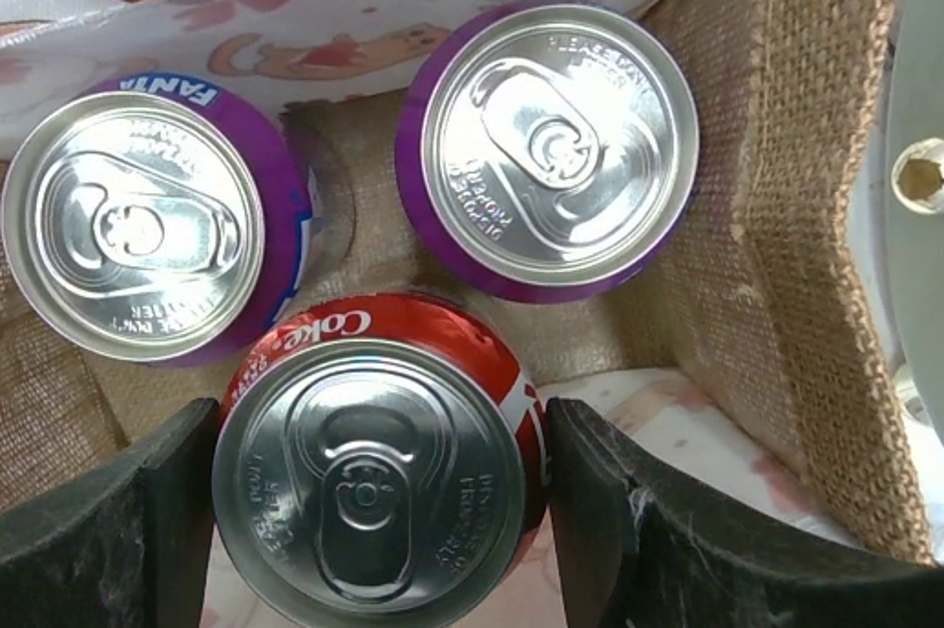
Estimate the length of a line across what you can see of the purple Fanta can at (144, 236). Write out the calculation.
True size ~ 6.1 cm
Edges: (55, 326), (264, 117)
Size in the image = sqrt((264 - 55)**2 + (326 - 117)**2) = 296 px
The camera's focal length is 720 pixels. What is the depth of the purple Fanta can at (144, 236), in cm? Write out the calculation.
Distance = focal length * true size / size in the image = 720 * 6.1 / 296 = 14.8 cm
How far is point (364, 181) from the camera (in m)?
0.253
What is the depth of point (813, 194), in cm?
10.8
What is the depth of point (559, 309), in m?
0.258
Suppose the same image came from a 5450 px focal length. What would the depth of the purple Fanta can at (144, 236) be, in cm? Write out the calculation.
Distance = focal length * true size / size in the image = 5450 * 6.1 / 296 = 112.3 cm
